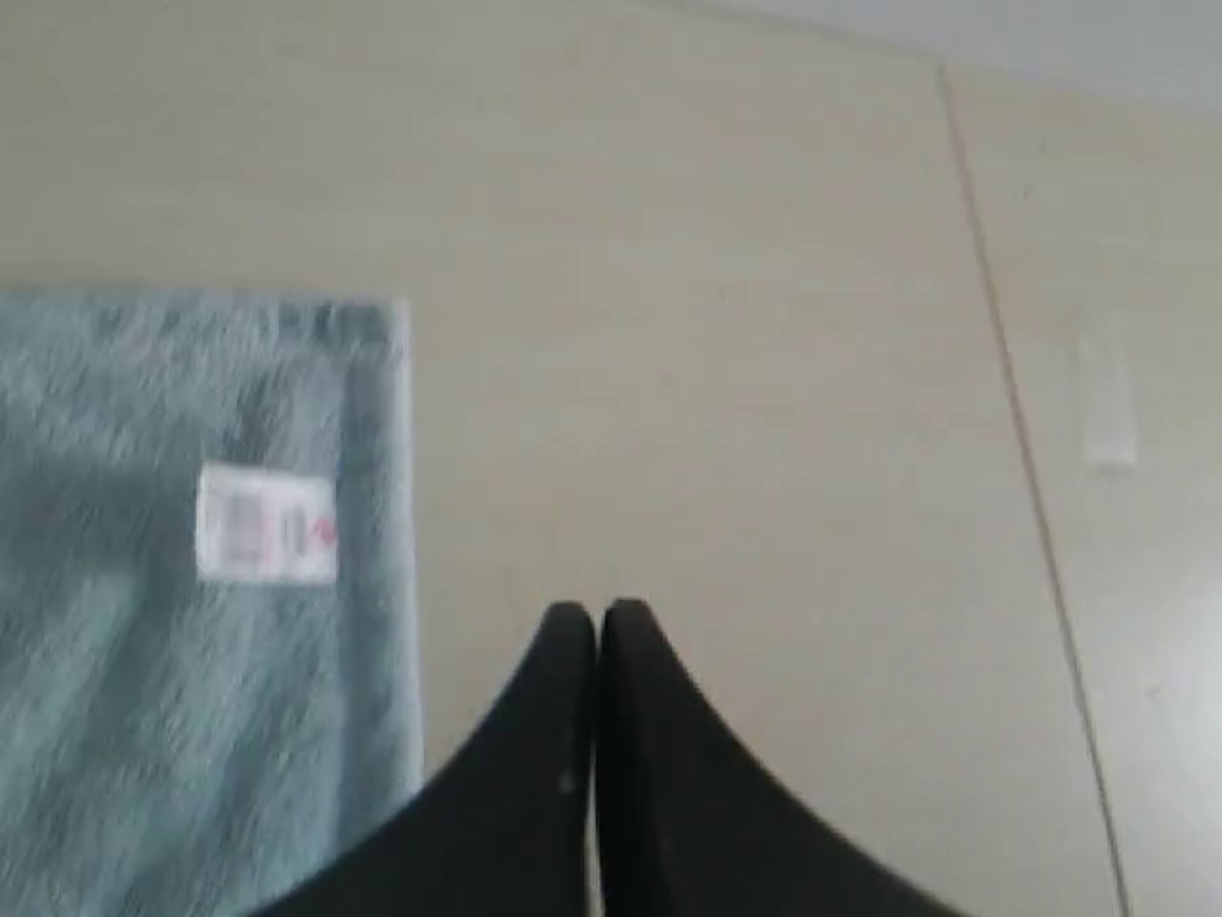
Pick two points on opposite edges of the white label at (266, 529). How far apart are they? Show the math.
Actual size ≈ 3.3 cm
Opposite edges: (265, 580), (268, 470)
Size in the image = √((268 − 265)² + (580 − 470)²) = 110 px
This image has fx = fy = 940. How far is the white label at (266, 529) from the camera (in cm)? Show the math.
Depth = focal length × actual size ÷ size in the image = 940 × 3.3 ÷ 110 = 28.2 cm
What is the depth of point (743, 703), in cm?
31.6
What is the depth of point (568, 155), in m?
0.362
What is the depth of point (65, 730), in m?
0.245
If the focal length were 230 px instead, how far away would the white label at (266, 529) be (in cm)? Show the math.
Depth = focal length × actual size ÷ size in the image = 230 × 3.3 ÷ 110 = 6.9 cm
